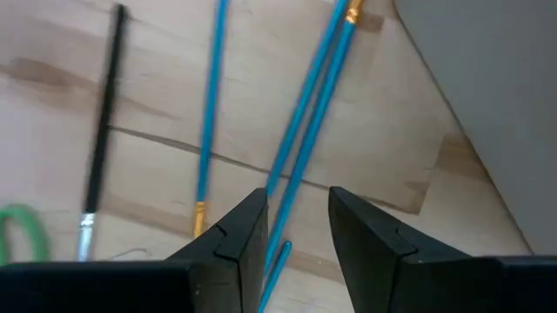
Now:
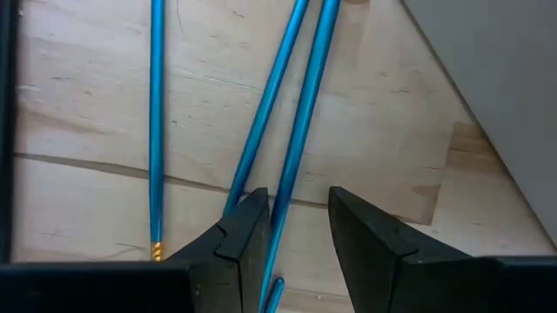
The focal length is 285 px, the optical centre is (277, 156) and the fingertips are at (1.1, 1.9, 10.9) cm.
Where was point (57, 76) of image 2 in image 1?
[144, 74]
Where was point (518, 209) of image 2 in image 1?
[495, 208]
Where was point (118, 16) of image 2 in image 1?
[190, 33]
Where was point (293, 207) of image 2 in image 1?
[304, 187]
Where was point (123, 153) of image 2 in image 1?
[184, 133]
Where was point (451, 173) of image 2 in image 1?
[439, 173]
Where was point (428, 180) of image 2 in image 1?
[419, 178]
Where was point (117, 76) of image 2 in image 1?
[186, 76]
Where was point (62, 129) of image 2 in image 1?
[143, 111]
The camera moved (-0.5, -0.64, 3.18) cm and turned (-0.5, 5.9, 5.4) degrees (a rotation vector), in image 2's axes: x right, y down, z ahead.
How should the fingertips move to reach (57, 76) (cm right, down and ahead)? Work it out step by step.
Same point in image 1: (144, 74)
Lens distortion: small
Corrected for the turn = (144, 74) rotated by (0.5, -5.9, -5.4) degrees = (98, 82)
Disparity in x = 98 - 57 = 41 px
Pixels from centre = 98 - 277 = -179 px
Depth = (focal length * move right - pixels from centre * move ahead) / disparity = (285 * (-0.5) - (-179) * 3.18) / 41 = (-142.5 - (-569.22)) / 41 = 426.72 / 41 = 10.4 cm
Right of the camera: about -8.2 cm
Down from the camera: about -3.0 cm
From the fingertips = (right, down, depth) - fingertips = (-8.2, -3.0, 10.4) - (1.1, 1.9, 10.9) = (-9.3, -4.9, -0.5) cm
Between the fingers? no
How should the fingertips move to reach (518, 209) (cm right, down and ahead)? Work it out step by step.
Same point in image 1: (495, 208)
Lens distortion: small
Corrected for the turn = (495, 208) rotated by (0.5, -5.9, -5.4) degrees = (455, 184)
Disparity in x = 455 - 518 = -63 px
Pixels from centre = 455 - 277 = 178 px
Depth = (focal length * move right - pixels from centre * move ahead) / disparity = (285 * (-0.5) - 178 * 3.18) / (-63) = (-142.5 - 566.04) / (-63) = -708.54 / (-63) = 11.2 cm
Right of the camera = (x - centre x) * depth / focal length = (518 - 277) * 11.2 / 285 = 9.5 cm
Down from the camera = (y - centre y) * depth / focal length = (209 - 156) * 11.2 / 285 = 2.1 cm
From the fingertips = (right, down, depth) - fingertips = (9.5, 2.1, 11.2) - (1.1, 1.9, 10.9) = (8.4, 0.2, 0.3) cm
Between the fingers? no
